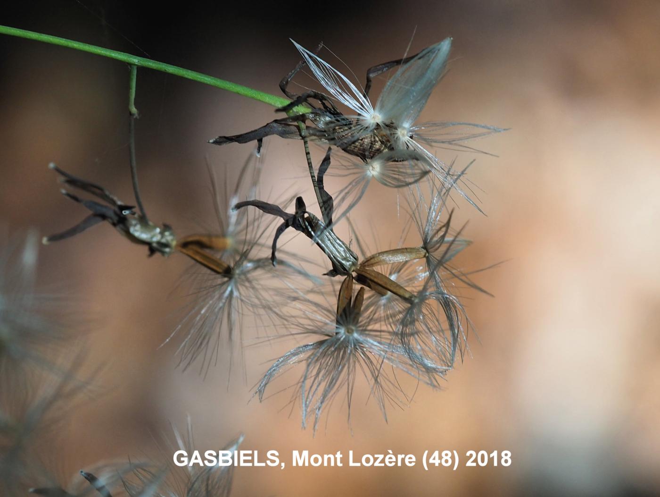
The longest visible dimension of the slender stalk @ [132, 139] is 1.1 cm.
